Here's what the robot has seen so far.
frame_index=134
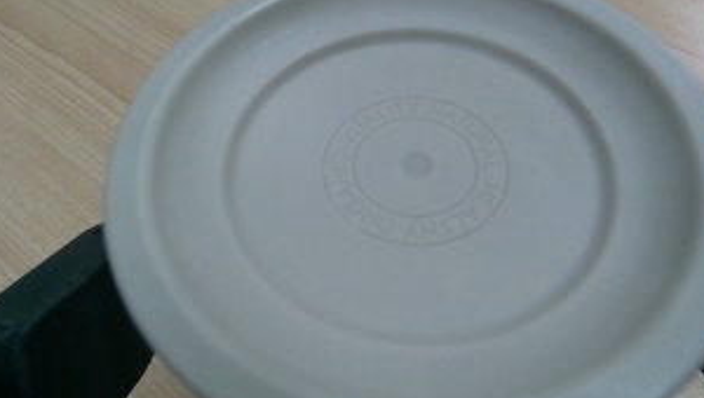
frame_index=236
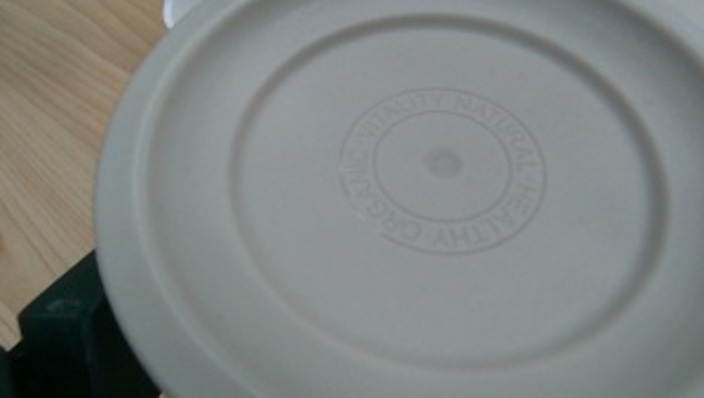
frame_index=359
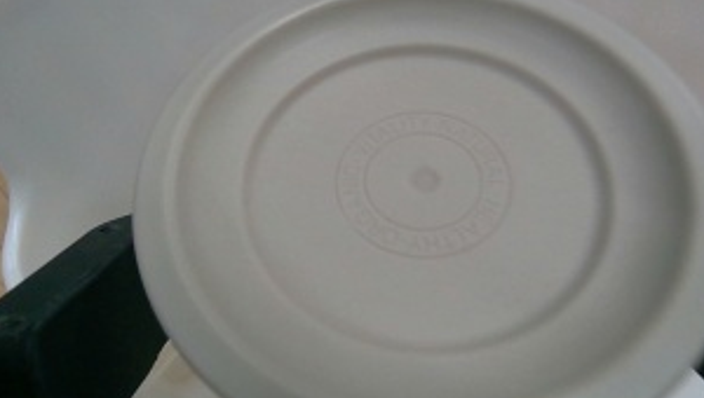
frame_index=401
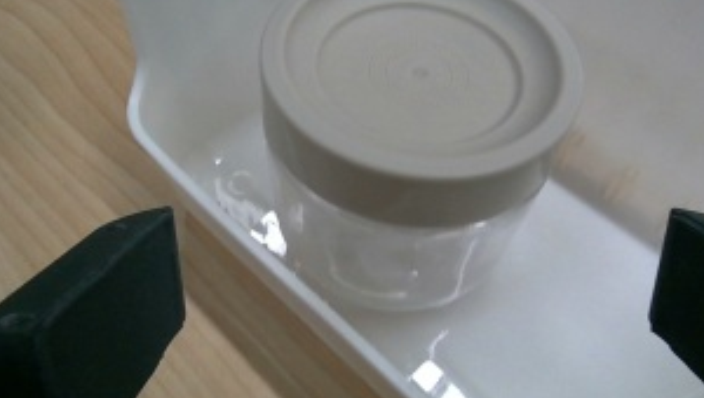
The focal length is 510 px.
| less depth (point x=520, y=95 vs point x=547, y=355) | Point x=520, y=95. |
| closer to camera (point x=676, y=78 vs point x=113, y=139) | Point x=676, y=78. |
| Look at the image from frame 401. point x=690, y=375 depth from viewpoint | 6.7 inches. |
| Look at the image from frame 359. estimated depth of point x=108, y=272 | 2.8 inches. |
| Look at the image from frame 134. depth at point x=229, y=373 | 2.0 inches. |
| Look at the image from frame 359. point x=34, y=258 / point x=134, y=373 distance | 2.2 inches. |
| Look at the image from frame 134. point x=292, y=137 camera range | 2.9 inches. |
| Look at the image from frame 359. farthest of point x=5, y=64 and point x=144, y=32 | Point x=144, y=32. |
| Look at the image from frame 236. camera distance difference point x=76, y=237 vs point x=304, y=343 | 6.3 inches. |
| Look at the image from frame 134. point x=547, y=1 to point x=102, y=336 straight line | 3.3 inches. |
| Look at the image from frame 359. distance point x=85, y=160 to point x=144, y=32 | 1.4 inches. |
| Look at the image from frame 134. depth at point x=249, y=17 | 3.1 inches. |
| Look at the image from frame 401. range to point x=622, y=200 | 7.9 inches. |
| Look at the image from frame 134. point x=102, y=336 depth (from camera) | 2.8 inches. |
